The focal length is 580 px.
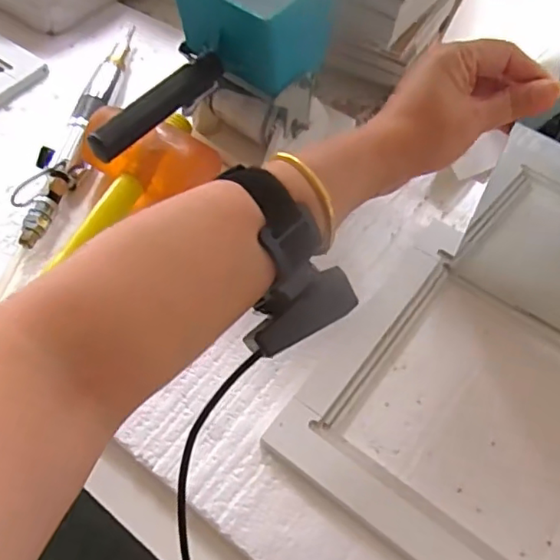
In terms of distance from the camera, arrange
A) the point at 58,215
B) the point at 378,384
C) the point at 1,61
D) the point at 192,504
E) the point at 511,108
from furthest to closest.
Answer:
1. the point at 1,61
2. the point at 58,215
3. the point at 378,384
4. the point at 192,504
5. the point at 511,108

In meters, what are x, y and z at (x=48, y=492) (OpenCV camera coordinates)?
(-0.095, 0.088, 0.236)

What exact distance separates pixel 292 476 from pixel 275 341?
13.8 cm

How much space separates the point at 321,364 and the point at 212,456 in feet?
0.366

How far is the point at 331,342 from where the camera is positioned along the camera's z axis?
479 mm

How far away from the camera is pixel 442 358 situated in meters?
0.472

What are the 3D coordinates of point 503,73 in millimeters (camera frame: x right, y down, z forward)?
(140, -129, 372)

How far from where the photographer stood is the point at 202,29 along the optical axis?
1.596ft

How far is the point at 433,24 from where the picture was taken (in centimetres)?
61.7

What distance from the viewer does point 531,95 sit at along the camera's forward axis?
36.8 cm

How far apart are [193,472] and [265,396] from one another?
0.262 feet

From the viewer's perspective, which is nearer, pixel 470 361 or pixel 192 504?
pixel 192 504

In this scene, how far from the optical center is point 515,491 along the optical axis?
0.425 metres

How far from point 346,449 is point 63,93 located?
0.497m

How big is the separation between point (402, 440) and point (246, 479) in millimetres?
121

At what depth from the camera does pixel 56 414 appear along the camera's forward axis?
9.15 inches

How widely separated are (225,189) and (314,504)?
23.9 cm

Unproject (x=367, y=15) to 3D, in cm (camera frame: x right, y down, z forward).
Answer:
(8.0, -24.3, 54.2)

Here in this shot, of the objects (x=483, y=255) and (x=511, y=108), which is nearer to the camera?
(x=511, y=108)

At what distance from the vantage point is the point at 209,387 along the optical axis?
45.6cm

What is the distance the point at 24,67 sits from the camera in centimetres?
65.9

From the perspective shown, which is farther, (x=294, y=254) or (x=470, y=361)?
(x=470, y=361)

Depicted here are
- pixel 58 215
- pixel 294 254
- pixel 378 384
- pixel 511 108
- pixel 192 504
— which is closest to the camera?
pixel 294 254
